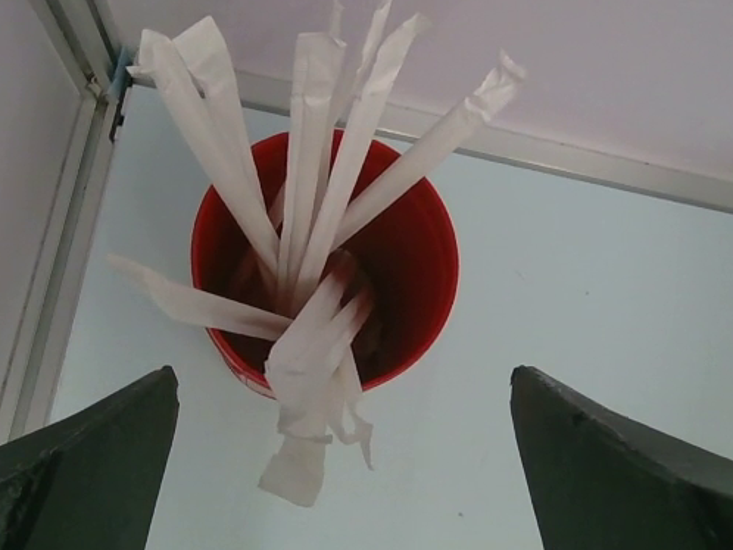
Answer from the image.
Could you estimate how far the point at (429, 105) is from the camera in centimetres? Roughly is fine. Answer in JSON. Answer: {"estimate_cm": 40}
Checking: how far is the point at (121, 463) from my camera right now in centimetres? Roughly is fine. Answer in JSON. Answer: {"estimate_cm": 11}
Please compute the straight-line distance between the point at (560, 434) and the point at (562, 525). I need it in centimetres. Roughly is fine. Answer in JSON. Answer: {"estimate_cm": 2}
